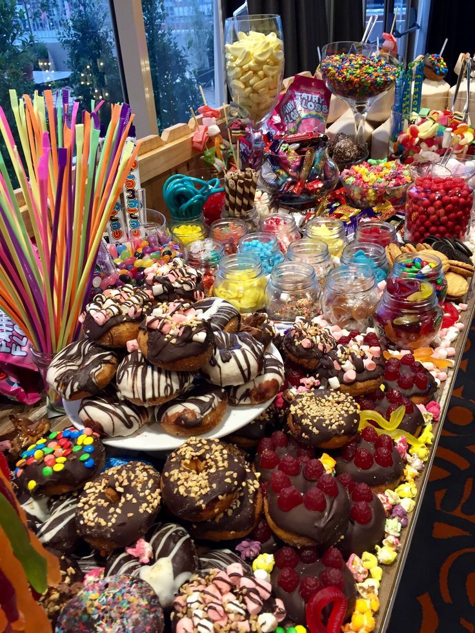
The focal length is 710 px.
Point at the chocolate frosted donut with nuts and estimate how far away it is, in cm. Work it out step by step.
Location: (119, 506)
Endpoints: (86, 540), (153, 468)
Size in the image = √((153 − 86)² + (540 − 468)²) = 98 px
True size ≈ 10.0 cm
Depth = focal length × true size ÷ size in the image = 710 × 10.0 ÷ 98 = 72.4 cm
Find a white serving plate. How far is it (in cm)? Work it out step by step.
Location: (167, 441)
Endpoints: (76, 427), (268, 406)
Size in the image = √((268 − 76)² + (427 − 406)²) = 193 px
True size ≈ 22.1 cm
Depth = focal length × true size ÷ size in the image = 710 × 22.1 ÷ 193 = 81.3 cm
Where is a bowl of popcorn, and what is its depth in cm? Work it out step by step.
Location: (376, 183)
Endpoints: (343, 185), (410, 181)
Size in the image = √((410 − 343)² + (185 − 181)²) = 67 px
True size ≈ 13.3 cm
Depth = focal length × true size ÷ size in the image = 710 × 13.3 ÷ 67 = 140.9 cm
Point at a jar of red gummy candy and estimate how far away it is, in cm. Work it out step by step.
Location: (408, 313)
Endpoints: (403, 279), (413, 349)
Size in the image = √((413 − 403)² + (349 − 279)²) = 71 px
True size ≈ 10.2 cm
Depth = focal length × true size ÷ size in the image = 710 × 10.2 ÷ 71 = 102.0 cm
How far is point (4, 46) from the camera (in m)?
1.427
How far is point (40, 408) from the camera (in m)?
0.960
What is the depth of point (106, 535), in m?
0.702
